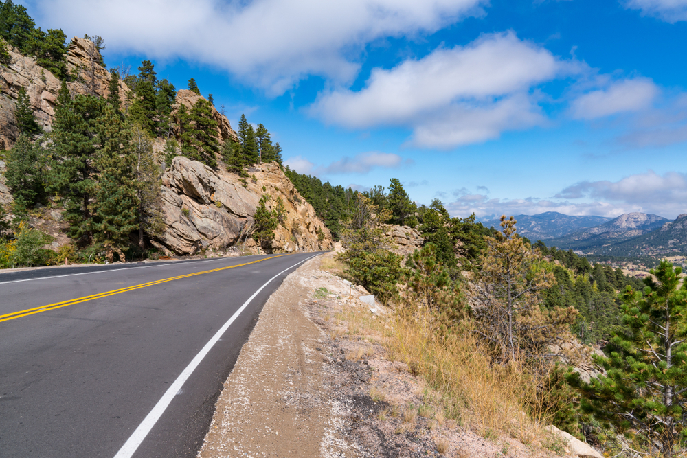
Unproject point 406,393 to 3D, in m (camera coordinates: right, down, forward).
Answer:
(0.94, 2.46, 4.12)

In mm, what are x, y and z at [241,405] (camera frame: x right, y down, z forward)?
(-1272, 2202, 3445)

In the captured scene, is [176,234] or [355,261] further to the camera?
[176,234]

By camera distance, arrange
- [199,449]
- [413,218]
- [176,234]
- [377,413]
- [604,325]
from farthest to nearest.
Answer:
1. [604,325]
2. [413,218]
3. [176,234]
4. [377,413]
5. [199,449]

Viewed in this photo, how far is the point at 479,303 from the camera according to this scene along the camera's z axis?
34.9 feet

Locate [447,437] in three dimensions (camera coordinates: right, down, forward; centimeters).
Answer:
(122, 245, 325)

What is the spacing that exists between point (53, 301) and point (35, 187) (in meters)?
26.2

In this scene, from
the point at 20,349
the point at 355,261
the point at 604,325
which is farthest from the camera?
the point at 604,325

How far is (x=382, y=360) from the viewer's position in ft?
17.5

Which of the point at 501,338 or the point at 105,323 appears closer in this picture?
the point at 105,323

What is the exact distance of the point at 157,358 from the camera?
444 centimetres

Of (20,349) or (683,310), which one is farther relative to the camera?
(683,310)

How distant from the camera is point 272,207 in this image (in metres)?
45.1

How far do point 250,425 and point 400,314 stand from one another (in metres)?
6.20

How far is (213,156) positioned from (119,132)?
23.6 m

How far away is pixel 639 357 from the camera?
7309mm

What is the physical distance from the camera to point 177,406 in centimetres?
329

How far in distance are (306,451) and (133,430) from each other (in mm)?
1754

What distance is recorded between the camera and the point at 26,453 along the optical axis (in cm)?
237

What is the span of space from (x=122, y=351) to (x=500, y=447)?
223 inches

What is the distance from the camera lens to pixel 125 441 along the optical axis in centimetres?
261

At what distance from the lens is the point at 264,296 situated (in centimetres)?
977

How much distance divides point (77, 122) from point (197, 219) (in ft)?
38.6
